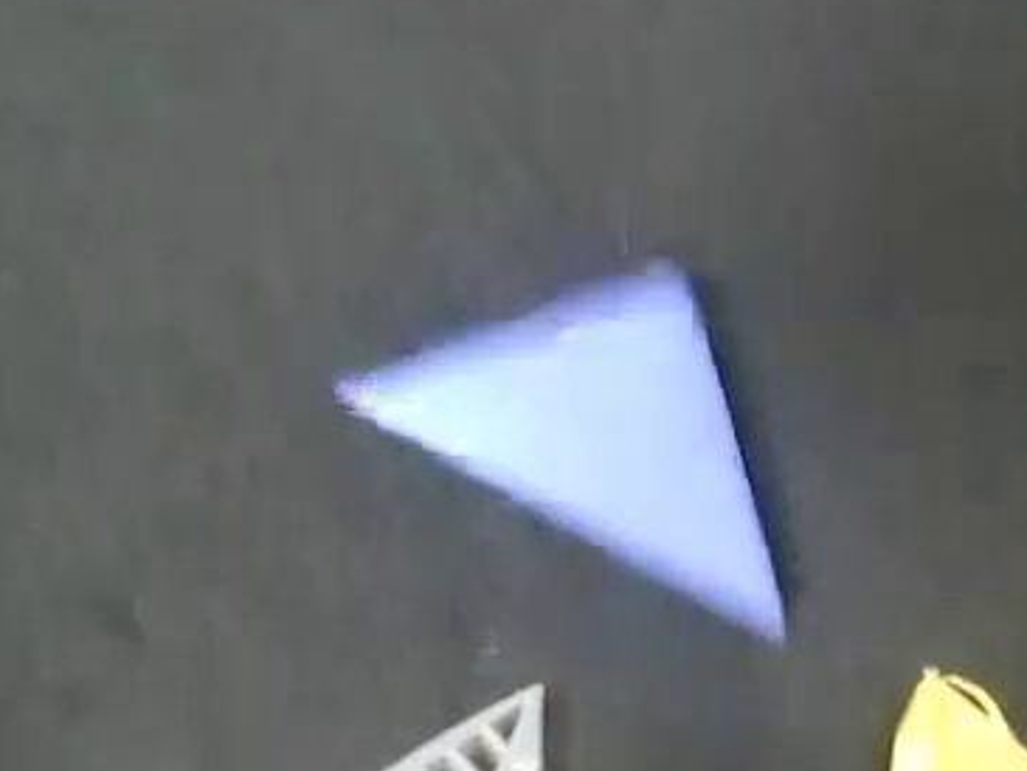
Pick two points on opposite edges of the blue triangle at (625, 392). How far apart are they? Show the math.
True size: about 3.6 cm
Edges: (555, 521), (689, 277)
Size in the image = sqrt((689 - 555)^2 + (521 - 277)^2) = 278 px
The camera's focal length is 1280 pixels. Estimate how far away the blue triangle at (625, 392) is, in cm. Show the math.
Depth = focal length * true size / size in the image = 1280 * 3.6 / 278 = 16.6 cm
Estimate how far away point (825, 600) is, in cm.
17.3
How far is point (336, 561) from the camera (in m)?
0.172
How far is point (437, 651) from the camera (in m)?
0.176
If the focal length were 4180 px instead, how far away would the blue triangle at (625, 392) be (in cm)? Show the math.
Depth = focal length * true size / size in the image = 4180 * 3.6 / 278 = 54.1 cm
